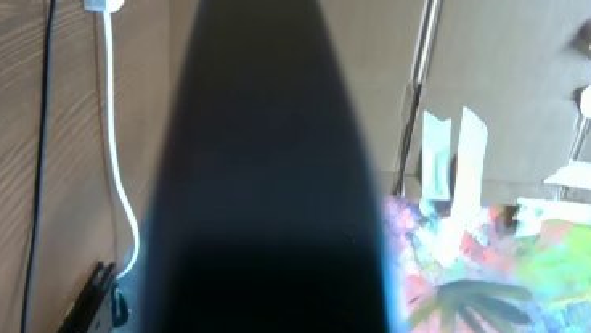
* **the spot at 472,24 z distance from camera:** 905 mm.
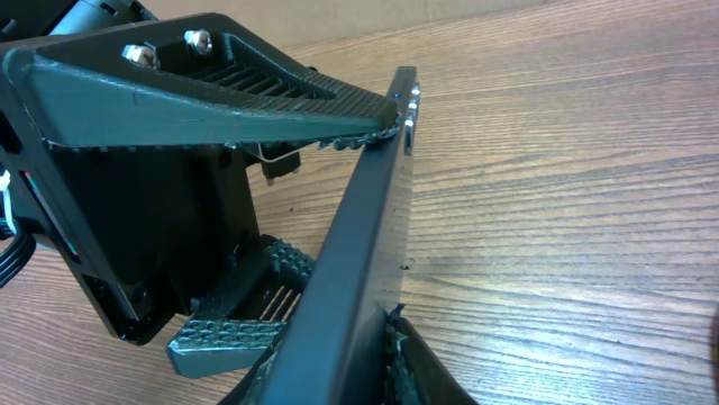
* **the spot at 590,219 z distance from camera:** 261 mm.
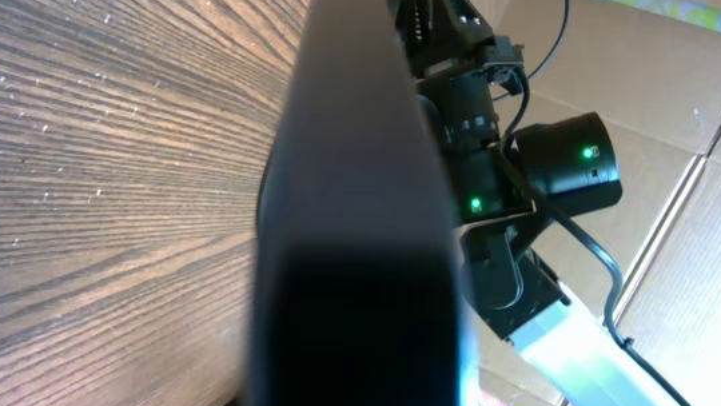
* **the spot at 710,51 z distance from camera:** 798 mm.
